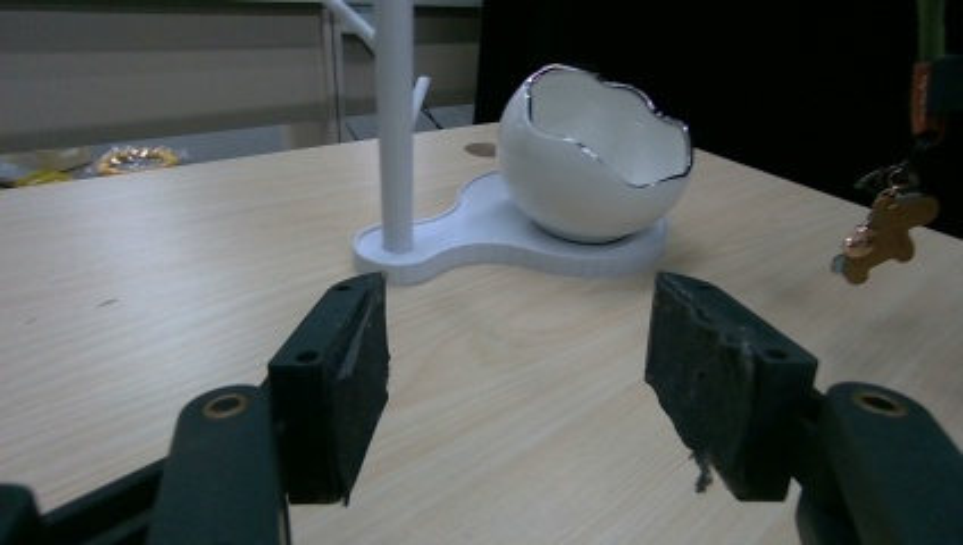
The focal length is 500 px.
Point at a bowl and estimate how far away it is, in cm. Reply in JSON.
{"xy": [582, 153], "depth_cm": 28.9}
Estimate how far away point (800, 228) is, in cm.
44.0
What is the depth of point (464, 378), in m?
0.248
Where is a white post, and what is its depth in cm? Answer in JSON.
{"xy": [398, 112], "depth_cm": 27.3}
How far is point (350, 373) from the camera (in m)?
0.077
